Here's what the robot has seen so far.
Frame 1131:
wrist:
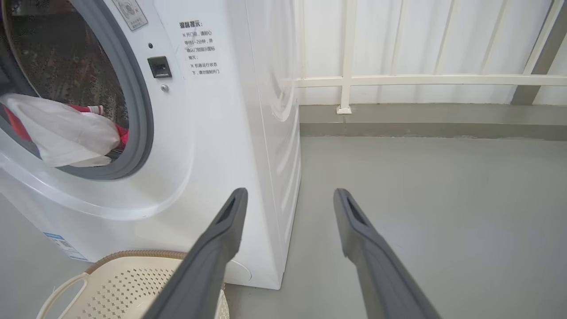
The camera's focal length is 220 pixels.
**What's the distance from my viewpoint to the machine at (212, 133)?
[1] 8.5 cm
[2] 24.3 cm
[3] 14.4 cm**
[2] 24.3 cm

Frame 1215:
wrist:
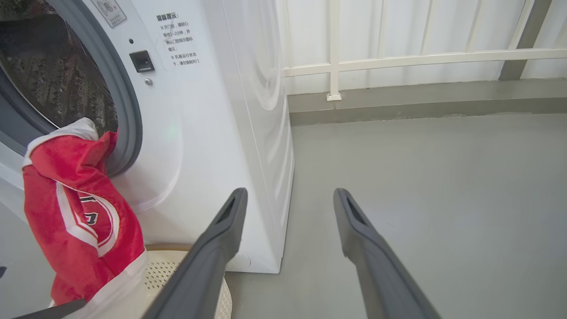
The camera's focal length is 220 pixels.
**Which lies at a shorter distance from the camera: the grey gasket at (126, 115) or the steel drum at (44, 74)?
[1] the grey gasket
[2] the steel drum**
[1] the grey gasket

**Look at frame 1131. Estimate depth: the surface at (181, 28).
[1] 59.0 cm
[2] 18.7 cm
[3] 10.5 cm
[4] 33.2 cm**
[2] 18.7 cm

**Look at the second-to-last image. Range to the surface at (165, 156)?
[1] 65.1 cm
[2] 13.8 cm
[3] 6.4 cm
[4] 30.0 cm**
[4] 30.0 cm

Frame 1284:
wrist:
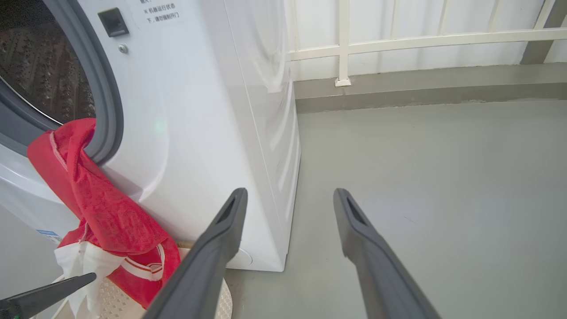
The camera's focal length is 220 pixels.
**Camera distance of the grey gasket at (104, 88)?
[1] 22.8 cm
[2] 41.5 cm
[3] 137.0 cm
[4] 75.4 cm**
[1] 22.8 cm

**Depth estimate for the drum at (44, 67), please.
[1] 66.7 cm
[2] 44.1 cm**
[2] 44.1 cm

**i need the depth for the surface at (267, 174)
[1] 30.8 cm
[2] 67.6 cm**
[1] 30.8 cm

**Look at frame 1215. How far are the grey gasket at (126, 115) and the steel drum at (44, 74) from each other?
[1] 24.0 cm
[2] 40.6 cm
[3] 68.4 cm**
[2] 40.6 cm

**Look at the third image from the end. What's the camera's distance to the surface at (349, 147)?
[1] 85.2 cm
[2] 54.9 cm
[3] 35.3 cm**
[1] 85.2 cm

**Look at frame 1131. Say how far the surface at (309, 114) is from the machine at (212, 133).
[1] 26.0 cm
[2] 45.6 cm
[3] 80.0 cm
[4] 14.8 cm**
[3] 80.0 cm

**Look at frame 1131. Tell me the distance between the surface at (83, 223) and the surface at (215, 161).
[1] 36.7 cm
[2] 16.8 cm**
[1] 36.7 cm

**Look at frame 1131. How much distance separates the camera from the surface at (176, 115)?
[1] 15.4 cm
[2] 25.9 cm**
[2] 25.9 cm

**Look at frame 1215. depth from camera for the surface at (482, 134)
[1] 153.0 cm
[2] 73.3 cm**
[2] 73.3 cm

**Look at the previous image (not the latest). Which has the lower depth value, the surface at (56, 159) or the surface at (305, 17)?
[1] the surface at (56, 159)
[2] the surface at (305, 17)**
[1] the surface at (56, 159)

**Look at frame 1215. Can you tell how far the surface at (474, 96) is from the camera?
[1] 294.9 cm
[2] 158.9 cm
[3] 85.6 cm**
[3] 85.6 cm

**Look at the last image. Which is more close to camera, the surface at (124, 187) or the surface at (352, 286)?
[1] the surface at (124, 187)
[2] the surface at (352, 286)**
[1] the surface at (124, 187)

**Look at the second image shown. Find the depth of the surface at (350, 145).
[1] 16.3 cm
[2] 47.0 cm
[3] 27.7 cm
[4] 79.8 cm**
[4] 79.8 cm

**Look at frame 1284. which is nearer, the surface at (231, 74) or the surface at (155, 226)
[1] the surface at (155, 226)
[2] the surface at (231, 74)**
[2] the surface at (231, 74)

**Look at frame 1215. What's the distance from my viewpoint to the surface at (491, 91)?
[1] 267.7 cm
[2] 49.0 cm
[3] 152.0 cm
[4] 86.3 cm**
[4] 86.3 cm

